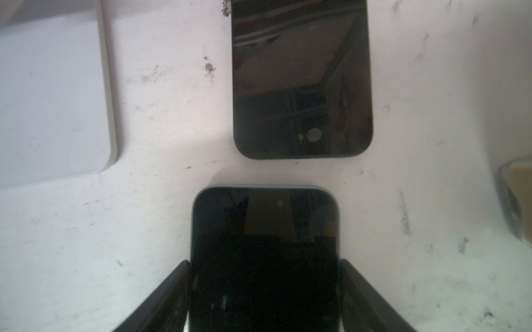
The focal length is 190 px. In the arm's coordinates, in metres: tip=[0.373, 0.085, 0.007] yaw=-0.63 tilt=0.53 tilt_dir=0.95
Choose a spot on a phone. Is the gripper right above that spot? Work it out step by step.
Phone: pixel (265, 279)
Spot straight below the gripper: (265, 270)
Offset right in the picture ≈ -0.001 m
Offset up in the picture ≈ -0.001 m
Picture right, in the arm's axes = (cos(yaw), sin(yaw)) = (cos(-0.63), sin(-0.63)) = (0.808, -0.589)
Picture up, in the arm's axes = (-sin(yaw), cos(yaw)) = (0.589, 0.808)
Move = offset right * picture right + offset up * picture up = -0.001 * (0.808, -0.589) + (-0.001) * (0.589, 0.808) = (-0.001, 0.000) m
Goal = tip + move = (0.373, 0.085) + (-0.001, 0.000) = (0.372, 0.085) m
Length of the move = sqrt((-0.001)^2 + 0.000^2) = 0.001 m
Lined up (within 0.02 m)? 0.001 < 0.02, so yes
